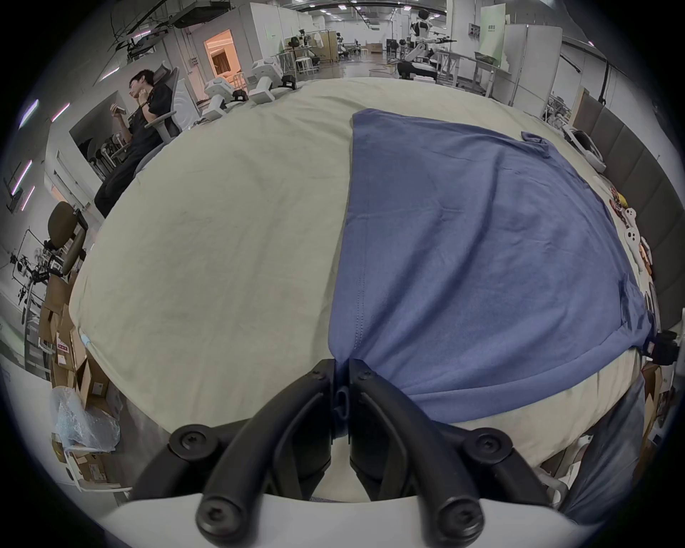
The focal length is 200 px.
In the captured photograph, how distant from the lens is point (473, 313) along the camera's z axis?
137mm

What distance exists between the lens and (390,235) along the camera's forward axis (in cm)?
17.2

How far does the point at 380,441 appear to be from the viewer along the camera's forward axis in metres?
0.058

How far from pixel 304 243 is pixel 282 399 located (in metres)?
0.137

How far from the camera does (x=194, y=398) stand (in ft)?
0.399

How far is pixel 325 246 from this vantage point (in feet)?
0.585

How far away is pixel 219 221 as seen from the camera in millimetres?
212

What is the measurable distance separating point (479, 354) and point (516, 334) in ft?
0.135

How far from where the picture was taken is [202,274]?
0.583 ft

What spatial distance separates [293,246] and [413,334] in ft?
0.413

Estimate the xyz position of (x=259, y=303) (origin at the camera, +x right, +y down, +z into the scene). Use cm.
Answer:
(-6.8, 2.4, 15.8)

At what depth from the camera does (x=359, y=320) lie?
137 millimetres

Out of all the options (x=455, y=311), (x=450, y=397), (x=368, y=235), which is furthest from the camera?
(x=368, y=235)

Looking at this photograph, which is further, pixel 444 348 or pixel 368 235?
pixel 368 235

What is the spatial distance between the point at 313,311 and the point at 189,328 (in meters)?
0.123

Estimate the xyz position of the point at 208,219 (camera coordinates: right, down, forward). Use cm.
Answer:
(-17.0, -7.0, 21.7)

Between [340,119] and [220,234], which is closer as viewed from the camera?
[220,234]

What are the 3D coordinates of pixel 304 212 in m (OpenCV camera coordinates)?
(-0.039, -0.065, 0.201)

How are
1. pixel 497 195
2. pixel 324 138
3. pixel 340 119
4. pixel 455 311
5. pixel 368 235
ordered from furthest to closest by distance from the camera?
pixel 340 119, pixel 324 138, pixel 497 195, pixel 368 235, pixel 455 311

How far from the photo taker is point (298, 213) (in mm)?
201

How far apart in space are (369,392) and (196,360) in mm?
155

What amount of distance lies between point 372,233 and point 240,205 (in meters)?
0.165
